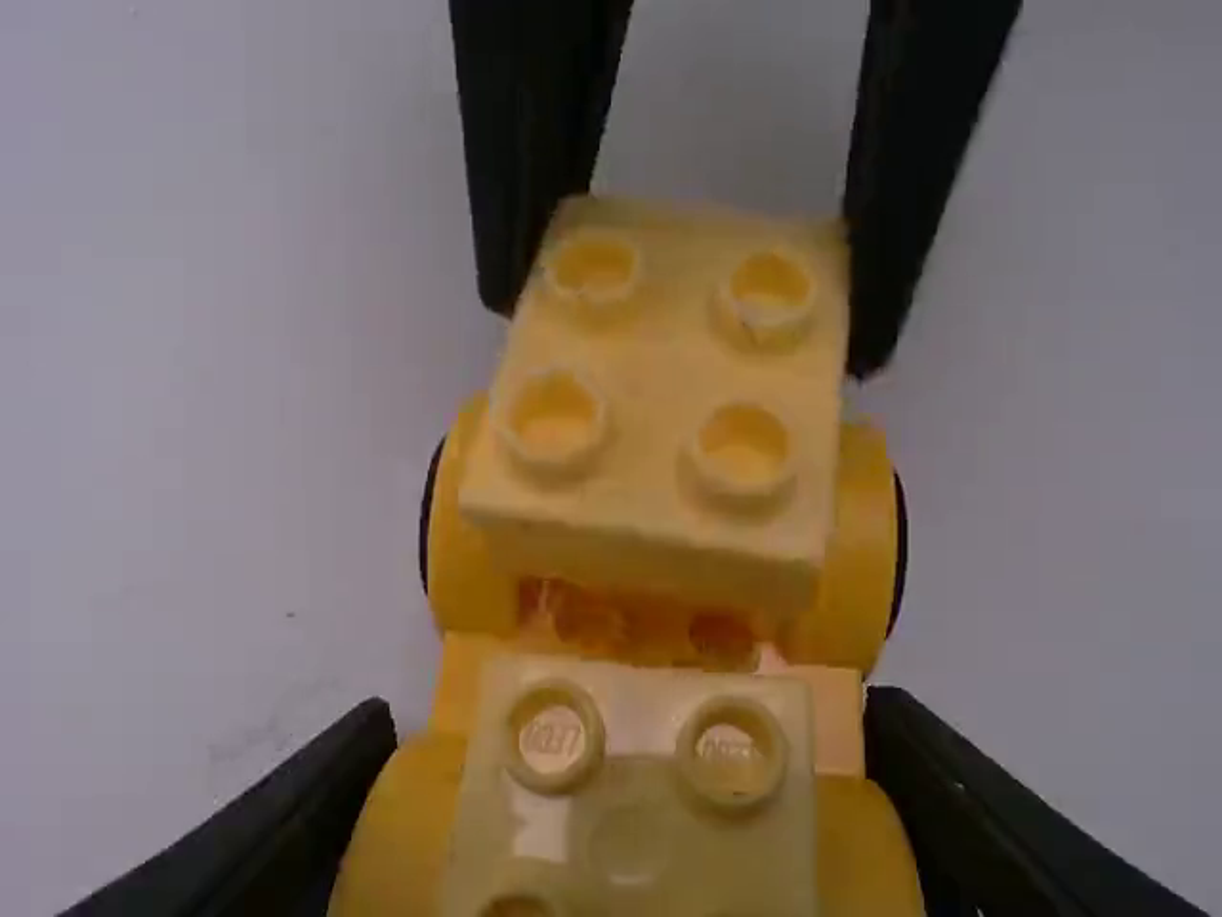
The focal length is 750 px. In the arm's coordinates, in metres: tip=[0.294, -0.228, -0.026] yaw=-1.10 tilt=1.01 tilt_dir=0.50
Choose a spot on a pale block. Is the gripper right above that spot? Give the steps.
Pale block: pixel (650, 402)
Spot straight below the gripper: (631, 736)
Error right in the image ≈ 0.004 m
Error up in the image ≈ 0.019 m
Image right, in the arm's axes = (cos(yaw), sin(yaw)) = (cos(-1.10), sin(-1.10)) = (0.454, -0.891)
Image up, in the arm's axes = (-sin(yaw), cos(yaw)) = (0.891, 0.454)
Move = error right × image right + error up × image up = 0.004 × (0.454, -0.891) + 0.019 × (0.891, 0.454) = (0.019, 0.005) m
Goal = tip + move = (0.294, -0.228) + (0.019, 0.005) = (0.313, -0.223) m
Distance to move = √(0.019² + 0.005²) = 0.01965 m
Lined up (within 0.02 m)? 0.01965 < 0.02, so yes
